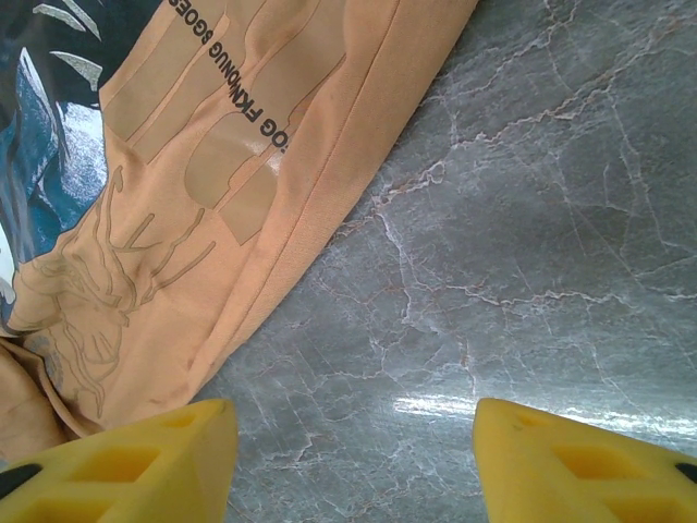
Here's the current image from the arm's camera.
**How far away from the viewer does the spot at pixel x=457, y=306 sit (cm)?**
13.8 centimetres

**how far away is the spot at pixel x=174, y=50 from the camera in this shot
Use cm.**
16.1 centimetres

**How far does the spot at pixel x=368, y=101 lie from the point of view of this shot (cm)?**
13.1 centimetres

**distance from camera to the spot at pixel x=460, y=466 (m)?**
0.154 metres

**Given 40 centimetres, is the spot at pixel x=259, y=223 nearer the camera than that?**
Yes

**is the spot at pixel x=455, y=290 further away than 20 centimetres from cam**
No

